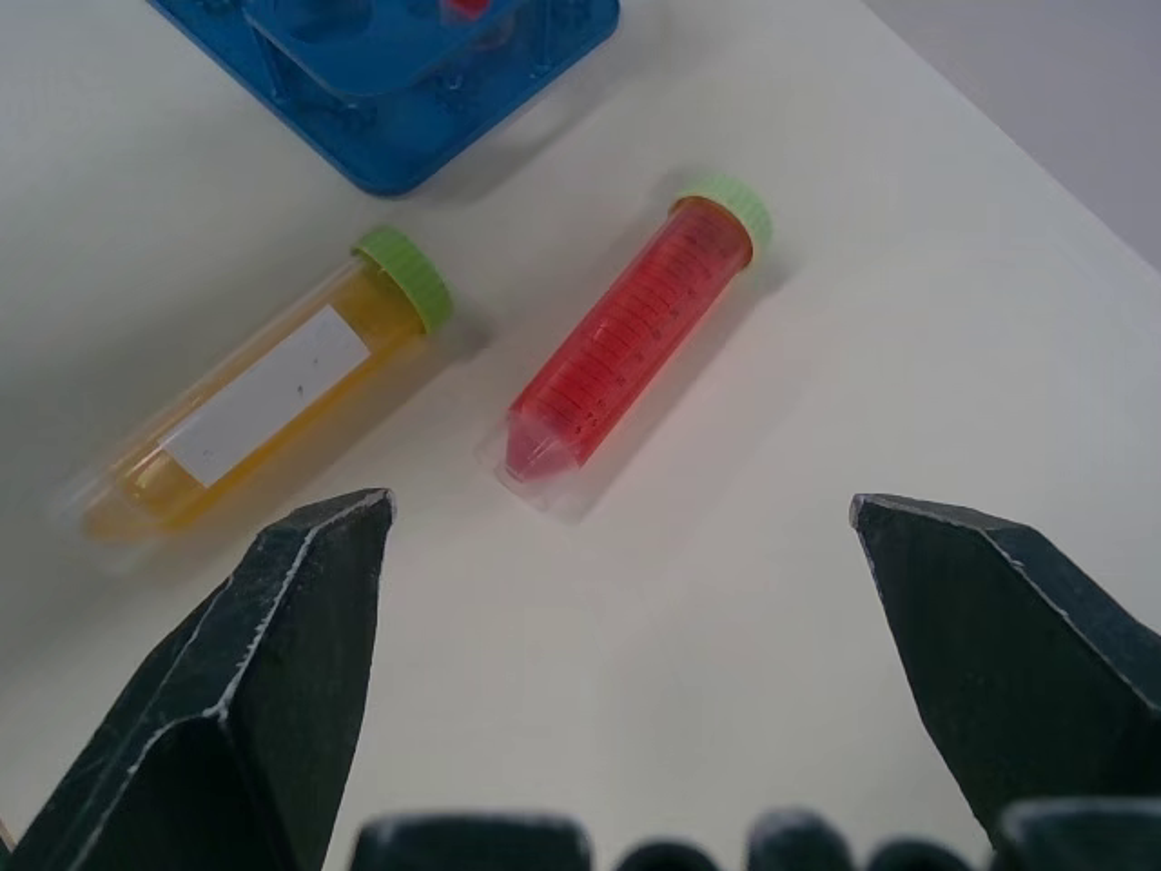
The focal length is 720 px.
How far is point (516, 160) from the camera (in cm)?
27.5
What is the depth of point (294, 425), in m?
0.215
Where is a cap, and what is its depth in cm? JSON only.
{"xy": [385, 245], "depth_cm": 22.0}
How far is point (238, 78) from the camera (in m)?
0.257
